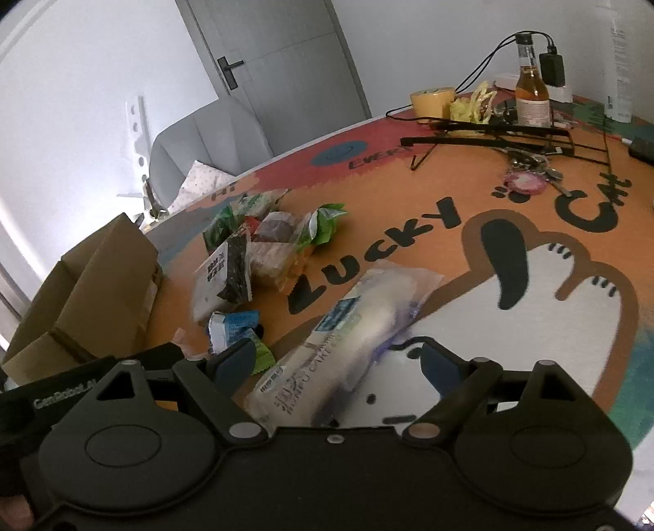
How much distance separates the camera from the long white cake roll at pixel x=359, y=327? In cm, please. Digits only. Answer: 16.6
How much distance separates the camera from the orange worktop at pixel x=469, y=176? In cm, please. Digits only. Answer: 29.5
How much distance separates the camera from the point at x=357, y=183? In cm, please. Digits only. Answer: 36.0
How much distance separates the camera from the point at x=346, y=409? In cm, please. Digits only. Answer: 16.1
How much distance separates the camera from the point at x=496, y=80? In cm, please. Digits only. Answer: 54.1
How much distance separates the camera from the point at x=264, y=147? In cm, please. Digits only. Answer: 97.6
